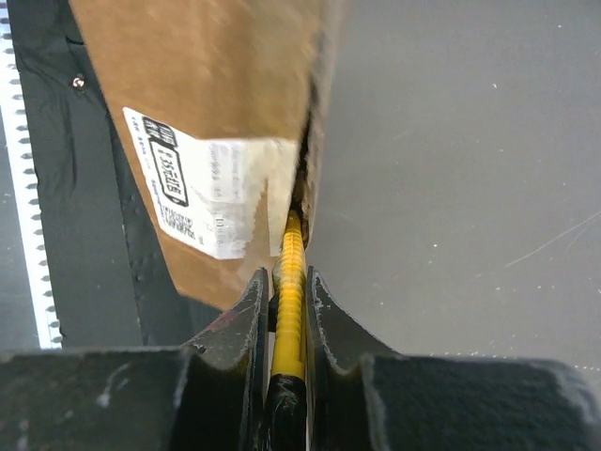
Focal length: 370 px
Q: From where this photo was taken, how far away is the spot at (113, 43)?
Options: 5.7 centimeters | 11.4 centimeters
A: 11.4 centimeters
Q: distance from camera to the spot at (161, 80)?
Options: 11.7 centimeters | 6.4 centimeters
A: 11.7 centimeters
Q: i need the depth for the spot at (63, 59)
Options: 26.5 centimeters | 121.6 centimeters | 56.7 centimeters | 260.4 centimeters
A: 26.5 centimeters
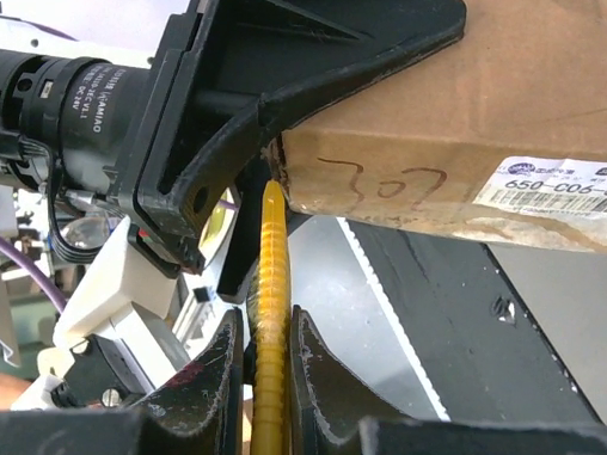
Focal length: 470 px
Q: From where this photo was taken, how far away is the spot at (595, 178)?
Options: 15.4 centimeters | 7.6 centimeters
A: 15.4 centimeters
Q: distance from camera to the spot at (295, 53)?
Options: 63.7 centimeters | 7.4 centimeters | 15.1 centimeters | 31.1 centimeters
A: 15.1 centimeters
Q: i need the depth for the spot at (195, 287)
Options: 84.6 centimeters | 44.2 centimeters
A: 84.6 centimeters
